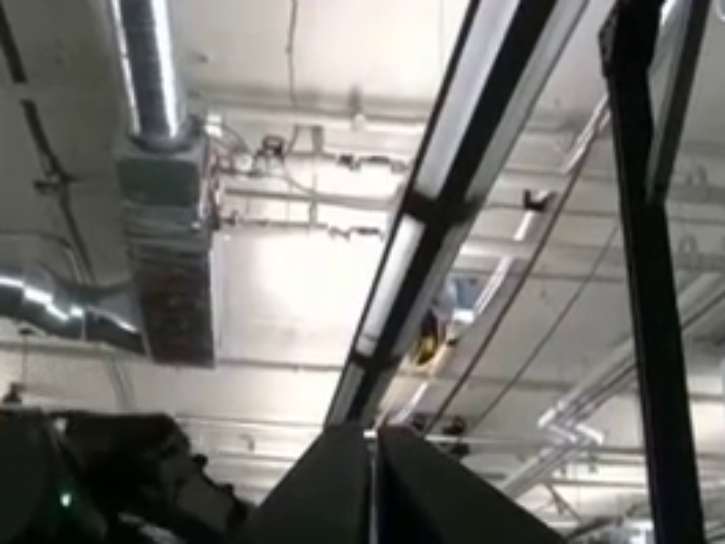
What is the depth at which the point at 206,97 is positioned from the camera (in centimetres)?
285.1

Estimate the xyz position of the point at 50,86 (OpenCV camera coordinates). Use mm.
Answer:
(-1007, -598, 2803)

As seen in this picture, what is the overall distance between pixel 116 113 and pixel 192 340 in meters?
1.110

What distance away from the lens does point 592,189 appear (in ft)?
10.585

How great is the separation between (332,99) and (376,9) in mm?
387

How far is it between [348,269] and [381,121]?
2.858 feet

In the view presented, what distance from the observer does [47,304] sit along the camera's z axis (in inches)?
138.25

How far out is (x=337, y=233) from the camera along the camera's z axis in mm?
3381

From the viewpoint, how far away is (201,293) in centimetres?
334.5

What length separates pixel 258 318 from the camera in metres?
3.984

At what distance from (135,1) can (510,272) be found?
2.031 metres

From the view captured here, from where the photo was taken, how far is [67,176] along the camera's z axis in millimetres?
3190

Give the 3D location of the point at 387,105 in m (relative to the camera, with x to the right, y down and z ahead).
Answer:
(0.071, -0.528, 2.858)

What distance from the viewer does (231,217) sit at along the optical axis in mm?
3349

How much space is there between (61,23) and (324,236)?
50.41 inches

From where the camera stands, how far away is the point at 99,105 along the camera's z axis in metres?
2.875

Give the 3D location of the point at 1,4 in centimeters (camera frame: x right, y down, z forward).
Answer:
(-105.0, -77.7, 251.7)
